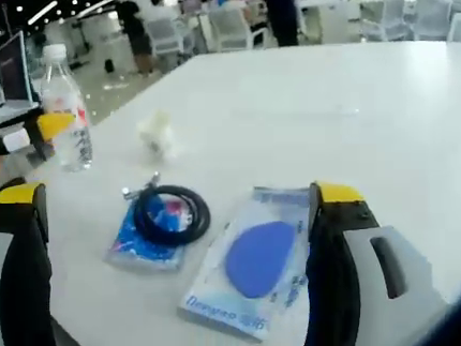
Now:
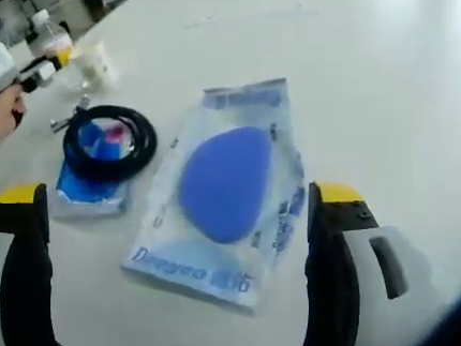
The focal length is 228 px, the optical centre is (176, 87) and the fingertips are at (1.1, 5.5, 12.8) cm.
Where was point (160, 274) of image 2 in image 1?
[205, 314]
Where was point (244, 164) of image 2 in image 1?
[275, 247]
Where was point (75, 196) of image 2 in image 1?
[142, 253]
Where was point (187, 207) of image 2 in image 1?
[229, 271]
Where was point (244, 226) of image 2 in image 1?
[267, 288]
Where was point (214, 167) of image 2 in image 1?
[254, 246]
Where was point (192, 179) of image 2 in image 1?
[236, 252]
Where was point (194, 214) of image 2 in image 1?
[234, 277]
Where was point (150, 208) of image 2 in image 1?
[203, 270]
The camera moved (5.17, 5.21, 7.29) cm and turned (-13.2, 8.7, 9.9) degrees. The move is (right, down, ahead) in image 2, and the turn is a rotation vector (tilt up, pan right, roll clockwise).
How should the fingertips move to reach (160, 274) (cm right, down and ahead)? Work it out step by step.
In image 1: (205, 314)
Lens distortion: too large to triangulate
Depth by eye ≈ 11.6 cm
Right of the camera ≈ -1.1 cm
Down from the camera ≈ 12.8 cm
Offset = (right, down, depth) - fingertips = (-1.1, 12.8, 11.6) - (1.1, 5.5, 12.8) = (-2.2, 7.3, -1.2) cm
Between the fingers? no
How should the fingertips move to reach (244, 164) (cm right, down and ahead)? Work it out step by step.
In image 1: (275, 247)
Lens distortion: too large to triangulate
Depth by eye ≈ 18.4 cm
Right of the camera ≈ 6.0 cm
Down from the camera ≈ 6.7 cm
Offset = (right, down, depth) - fingertips = (6.0, 6.7, 18.4) - (1.1, 5.5, 12.8) = (4.9, 1.2, 5.6) cm
Between the fingers? no
